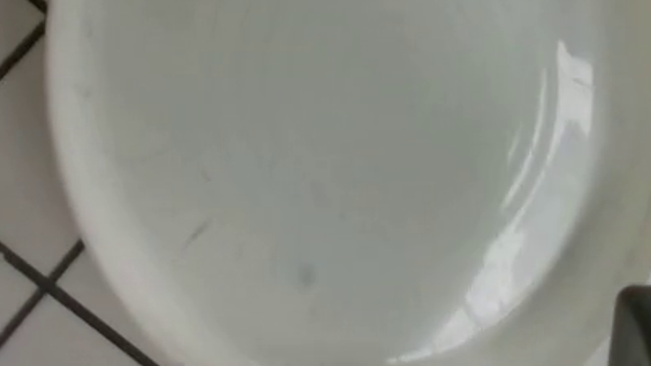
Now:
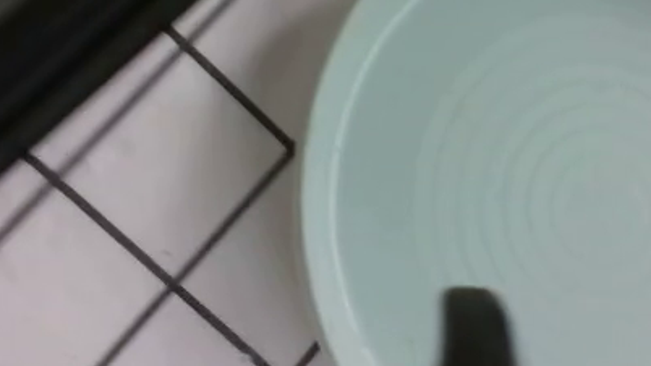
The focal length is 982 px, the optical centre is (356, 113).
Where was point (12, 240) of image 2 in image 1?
out of view
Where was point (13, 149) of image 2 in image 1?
out of view
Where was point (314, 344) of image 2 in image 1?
[82, 238]
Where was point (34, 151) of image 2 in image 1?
out of view
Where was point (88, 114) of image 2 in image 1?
out of view
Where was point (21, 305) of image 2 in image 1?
out of view
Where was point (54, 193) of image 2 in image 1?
out of view
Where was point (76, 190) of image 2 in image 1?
out of view
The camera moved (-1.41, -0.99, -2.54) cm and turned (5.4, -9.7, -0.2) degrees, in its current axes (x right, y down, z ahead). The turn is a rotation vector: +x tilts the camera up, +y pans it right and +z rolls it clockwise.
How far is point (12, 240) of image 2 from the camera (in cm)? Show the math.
Match in image 1: out of view, so can't triangulate
Depth by eye ≈ 24.4 cm
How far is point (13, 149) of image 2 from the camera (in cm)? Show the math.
Match in image 1: out of view, so can't triangulate
Depth by eye ≈ 24.5 cm
